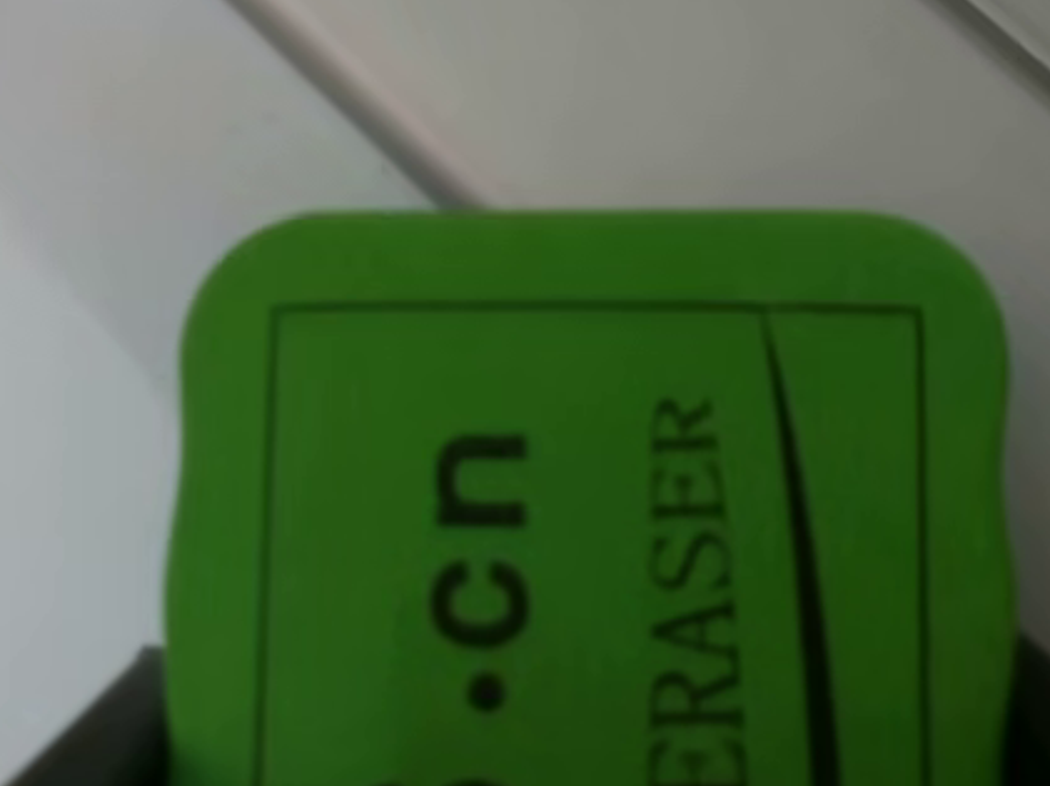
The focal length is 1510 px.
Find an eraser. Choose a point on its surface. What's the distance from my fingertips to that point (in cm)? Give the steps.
Where the fingertips would meet: pixel (578, 719), depth ≈ 12.0 cm
Eraser: pixel (592, 592), depth ≈ 9.6 cm
Ahead = object depth - fingertip depth = 9.6 - 12.0 = -2.4 cm
Right of the fingertips ≈ 0.0 cm
Down from the fingertips ≈ -1.4 cm
Total distance = sqrt(ahead^2 + right^2 + down^2) = sqrt((-2.4)^2 + 0.0^2 + (-1.4)^2) = 2.8 cm
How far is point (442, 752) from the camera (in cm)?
9.6
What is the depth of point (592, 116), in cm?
12.7
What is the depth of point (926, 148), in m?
0.124
